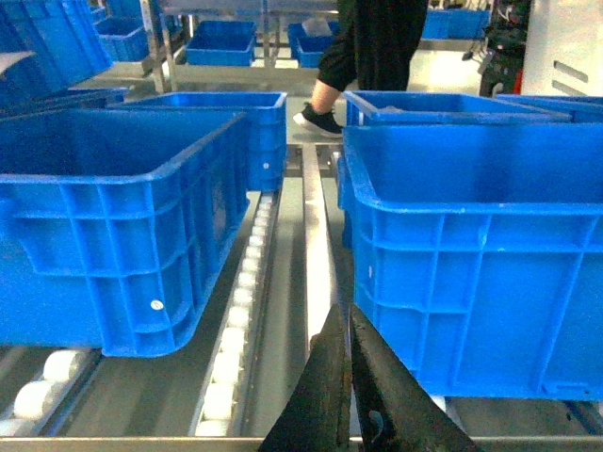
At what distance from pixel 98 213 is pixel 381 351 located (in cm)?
25.6

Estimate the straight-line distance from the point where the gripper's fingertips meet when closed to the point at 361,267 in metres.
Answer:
0.193

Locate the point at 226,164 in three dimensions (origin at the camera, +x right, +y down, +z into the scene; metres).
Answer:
(-0.117, -0.097, 0.529)

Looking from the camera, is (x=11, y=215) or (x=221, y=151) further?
(x=221, y=151)

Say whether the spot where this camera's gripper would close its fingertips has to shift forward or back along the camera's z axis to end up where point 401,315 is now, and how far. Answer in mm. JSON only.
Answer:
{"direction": "forward", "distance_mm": 171}

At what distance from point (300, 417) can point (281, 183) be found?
0.771m

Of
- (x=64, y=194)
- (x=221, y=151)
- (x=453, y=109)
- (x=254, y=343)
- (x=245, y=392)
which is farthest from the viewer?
(x=453, y=109)

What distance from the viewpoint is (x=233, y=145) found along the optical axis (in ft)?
1.862

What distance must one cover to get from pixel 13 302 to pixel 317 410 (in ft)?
1.153

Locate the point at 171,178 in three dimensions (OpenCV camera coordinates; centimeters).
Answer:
(-10.9, -4.3, 29.6)

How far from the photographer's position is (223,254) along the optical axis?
1.635 ft

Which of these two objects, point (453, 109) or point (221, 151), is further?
point (453, 109)

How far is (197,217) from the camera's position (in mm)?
381

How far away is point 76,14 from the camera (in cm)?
89.0

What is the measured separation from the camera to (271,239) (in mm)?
612

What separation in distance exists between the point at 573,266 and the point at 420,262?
3.85 inches

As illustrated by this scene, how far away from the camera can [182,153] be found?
1.118 ft

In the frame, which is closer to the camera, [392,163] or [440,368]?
[440,368]

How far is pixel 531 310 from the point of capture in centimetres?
26.3

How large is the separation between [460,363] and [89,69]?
3.333 ft

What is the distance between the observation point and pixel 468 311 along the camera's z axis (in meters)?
0.261

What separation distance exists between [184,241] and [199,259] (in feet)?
0.225

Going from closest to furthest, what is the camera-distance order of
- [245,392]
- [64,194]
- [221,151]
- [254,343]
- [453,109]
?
[64,194] → [245,392] → [254,343] → [221,151] → [453,109]

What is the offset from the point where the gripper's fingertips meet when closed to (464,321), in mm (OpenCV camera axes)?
(99, 39, 167)

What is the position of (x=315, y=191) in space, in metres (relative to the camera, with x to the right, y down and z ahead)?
(0.008, -0.081, 0.729)

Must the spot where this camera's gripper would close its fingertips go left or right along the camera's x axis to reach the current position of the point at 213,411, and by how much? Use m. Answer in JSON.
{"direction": "left", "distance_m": 0.086}

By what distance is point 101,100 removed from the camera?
0.898 metres
